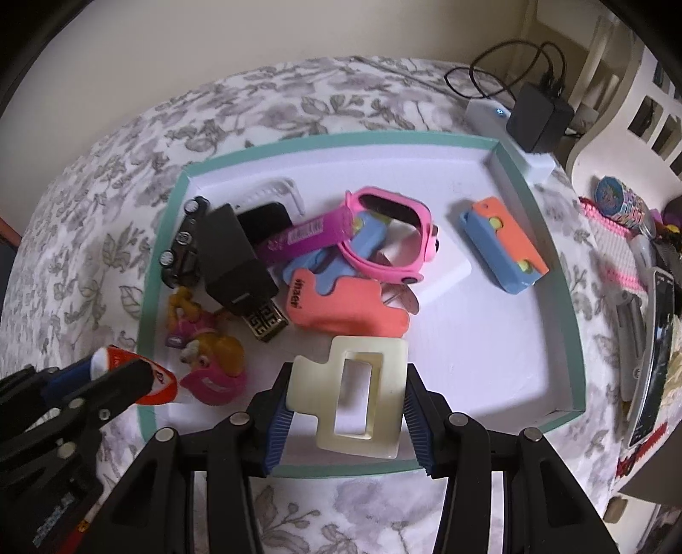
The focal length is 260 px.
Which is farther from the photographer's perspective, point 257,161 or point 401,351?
point 257,161

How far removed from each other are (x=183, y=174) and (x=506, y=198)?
0.287 metres

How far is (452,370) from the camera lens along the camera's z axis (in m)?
0.148

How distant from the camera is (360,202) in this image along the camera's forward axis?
0.149 meters

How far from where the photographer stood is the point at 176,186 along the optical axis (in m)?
0.178

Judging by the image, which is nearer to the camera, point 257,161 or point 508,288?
point 508,288

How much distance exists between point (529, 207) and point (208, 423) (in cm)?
28.5

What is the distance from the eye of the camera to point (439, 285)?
138 mm

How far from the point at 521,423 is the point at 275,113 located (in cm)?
37.7

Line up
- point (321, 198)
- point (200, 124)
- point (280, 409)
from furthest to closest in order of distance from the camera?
point (200, 124), point (321, 198), point (280, 409)

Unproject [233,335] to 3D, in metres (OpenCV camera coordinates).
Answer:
(-0.074, 0.023, 0.162)

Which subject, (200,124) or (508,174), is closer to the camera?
(508,174)

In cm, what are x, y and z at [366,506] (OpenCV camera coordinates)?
(1.3, 12.9, 12.6)

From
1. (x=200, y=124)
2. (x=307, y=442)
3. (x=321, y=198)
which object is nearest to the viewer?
(x=307, y=442)

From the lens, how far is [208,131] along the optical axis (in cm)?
24.2

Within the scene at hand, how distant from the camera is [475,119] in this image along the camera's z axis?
212mm

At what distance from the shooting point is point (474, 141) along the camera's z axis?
180 mm

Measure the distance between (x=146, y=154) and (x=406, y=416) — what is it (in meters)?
0.426

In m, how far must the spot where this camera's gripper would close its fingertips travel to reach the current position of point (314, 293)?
0.047

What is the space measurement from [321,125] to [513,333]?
9.84 inches

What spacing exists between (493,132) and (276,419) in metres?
0.299

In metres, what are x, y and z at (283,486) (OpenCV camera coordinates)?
(-0.040, 0.119, 0.132)

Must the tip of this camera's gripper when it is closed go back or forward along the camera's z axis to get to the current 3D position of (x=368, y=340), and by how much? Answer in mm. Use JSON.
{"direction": "back", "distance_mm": 18}

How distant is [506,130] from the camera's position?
18.4 cm

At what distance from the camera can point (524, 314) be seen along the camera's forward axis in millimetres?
155

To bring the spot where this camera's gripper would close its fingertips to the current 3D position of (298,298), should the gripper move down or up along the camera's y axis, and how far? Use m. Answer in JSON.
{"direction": "up", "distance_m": 0.038}

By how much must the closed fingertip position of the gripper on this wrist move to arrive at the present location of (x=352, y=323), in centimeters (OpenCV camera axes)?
(0.2, -2.4, 1.1)
